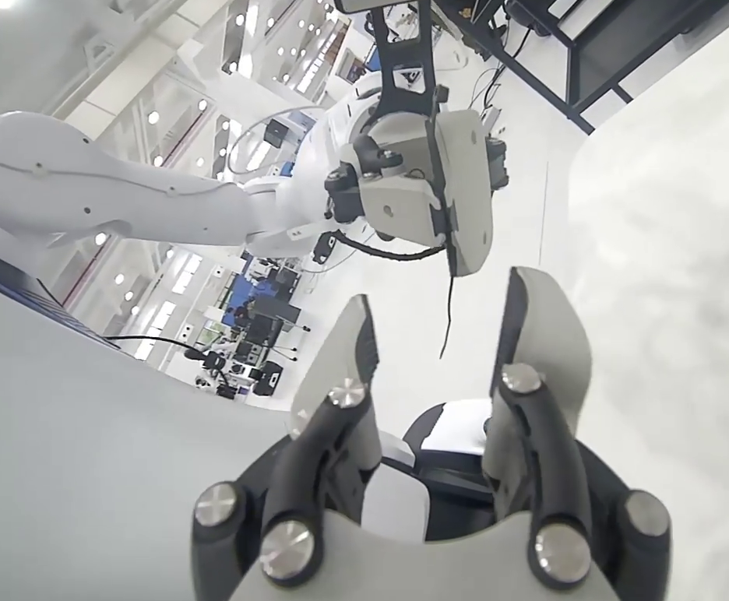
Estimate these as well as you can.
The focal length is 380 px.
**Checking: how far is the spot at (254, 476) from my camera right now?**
0.080 metres

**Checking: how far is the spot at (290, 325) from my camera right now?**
4.717 metres

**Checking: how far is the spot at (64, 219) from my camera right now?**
0.371 metres

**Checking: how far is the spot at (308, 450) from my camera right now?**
0.076 metres

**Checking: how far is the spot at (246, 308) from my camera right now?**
4.522 metres

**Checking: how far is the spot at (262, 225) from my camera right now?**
0.455 metres

